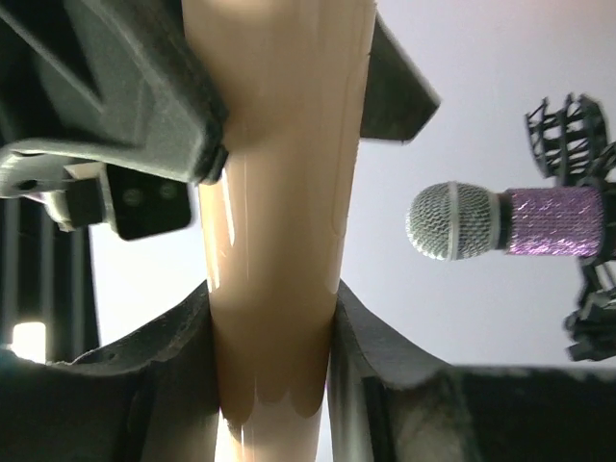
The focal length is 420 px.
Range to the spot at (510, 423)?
around 3.1 cm
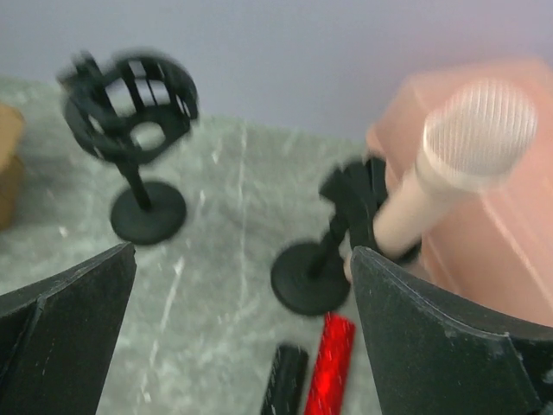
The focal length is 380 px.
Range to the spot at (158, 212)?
around 53.3 cm
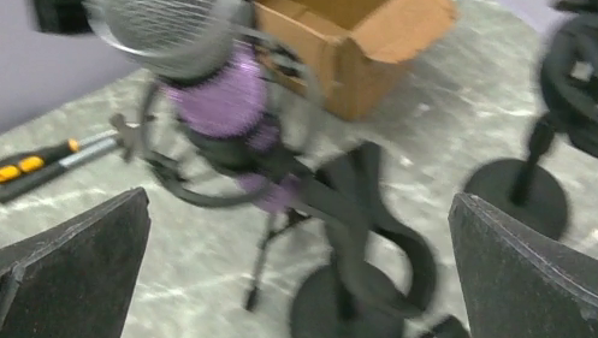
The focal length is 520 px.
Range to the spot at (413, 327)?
around 48.5 cm
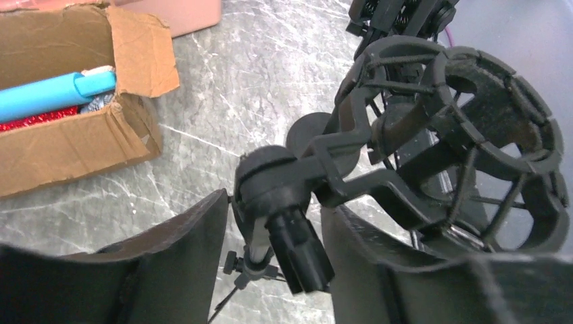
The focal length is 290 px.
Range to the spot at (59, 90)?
around 29.6 cm
